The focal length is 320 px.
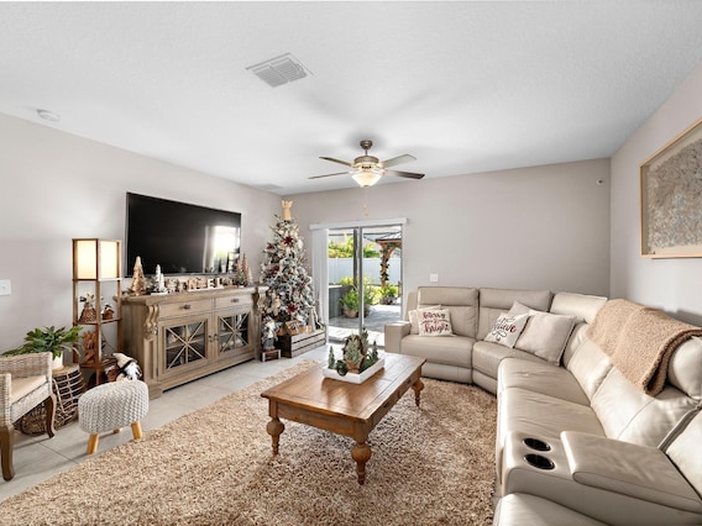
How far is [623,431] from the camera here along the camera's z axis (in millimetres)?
1574

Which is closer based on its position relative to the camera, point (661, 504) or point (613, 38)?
point (661, 504)

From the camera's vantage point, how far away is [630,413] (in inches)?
63.3

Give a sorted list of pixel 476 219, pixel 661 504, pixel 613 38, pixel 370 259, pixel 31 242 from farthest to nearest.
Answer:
1. pixel 370 259
2. pixel 476 219
3. pixel 31 242
4. pixel 613 38
5. pixel 661 504

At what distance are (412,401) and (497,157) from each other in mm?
2863

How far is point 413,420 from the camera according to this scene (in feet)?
8.72

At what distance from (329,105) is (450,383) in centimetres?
295

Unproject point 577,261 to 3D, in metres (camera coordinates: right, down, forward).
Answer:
(2.76, -0.02, 3.83)

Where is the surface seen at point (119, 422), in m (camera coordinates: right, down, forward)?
(-1.65, 1.15, 2.35)

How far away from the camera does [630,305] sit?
2.25 m

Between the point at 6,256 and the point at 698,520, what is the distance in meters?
4.49

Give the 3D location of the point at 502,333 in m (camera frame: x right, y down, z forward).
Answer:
(1.62, 0.76, 3.40)

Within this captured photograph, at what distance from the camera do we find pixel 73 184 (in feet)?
10.4

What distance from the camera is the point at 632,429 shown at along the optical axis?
60.0 inches

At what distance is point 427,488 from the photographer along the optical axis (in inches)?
73.5

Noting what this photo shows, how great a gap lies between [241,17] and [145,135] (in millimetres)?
2079

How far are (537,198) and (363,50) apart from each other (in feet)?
10.5

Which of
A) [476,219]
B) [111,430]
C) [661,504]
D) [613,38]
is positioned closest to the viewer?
[661,504]

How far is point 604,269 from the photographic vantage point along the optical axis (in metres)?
3.71

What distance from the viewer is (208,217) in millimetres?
4322

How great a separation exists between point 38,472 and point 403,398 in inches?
106

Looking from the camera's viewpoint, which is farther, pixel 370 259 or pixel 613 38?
pixel 370 259

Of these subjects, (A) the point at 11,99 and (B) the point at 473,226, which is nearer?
(A) the point at 11,99
